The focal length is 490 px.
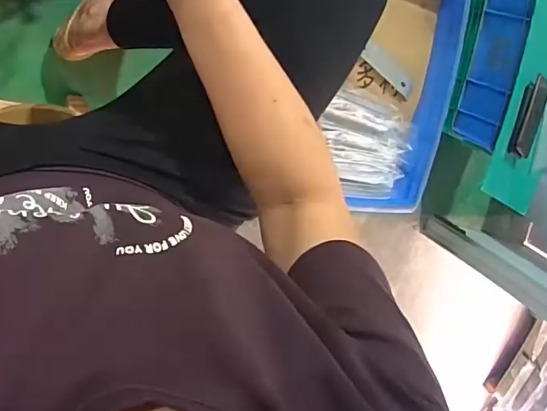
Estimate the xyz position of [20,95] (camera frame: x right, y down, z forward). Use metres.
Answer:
(-0.392, -0.175, 0.679)

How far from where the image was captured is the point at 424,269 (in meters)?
1.586

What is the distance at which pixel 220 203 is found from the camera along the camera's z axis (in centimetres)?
47.0

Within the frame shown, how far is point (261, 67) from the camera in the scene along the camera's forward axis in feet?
1.207

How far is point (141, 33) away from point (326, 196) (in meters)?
0.381

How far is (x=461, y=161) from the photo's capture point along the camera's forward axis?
1.399 m

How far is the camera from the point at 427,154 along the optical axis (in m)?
0.839

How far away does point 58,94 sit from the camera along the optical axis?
71.7 centimetres

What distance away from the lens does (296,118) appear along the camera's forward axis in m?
0.385

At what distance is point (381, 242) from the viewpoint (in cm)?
142.7

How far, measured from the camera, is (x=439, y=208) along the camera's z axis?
1.505 m

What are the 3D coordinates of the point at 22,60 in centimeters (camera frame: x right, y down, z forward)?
(-38.2, -22.9, 66.3)

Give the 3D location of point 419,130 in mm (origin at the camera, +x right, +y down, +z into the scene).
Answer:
(265, -119, 832)
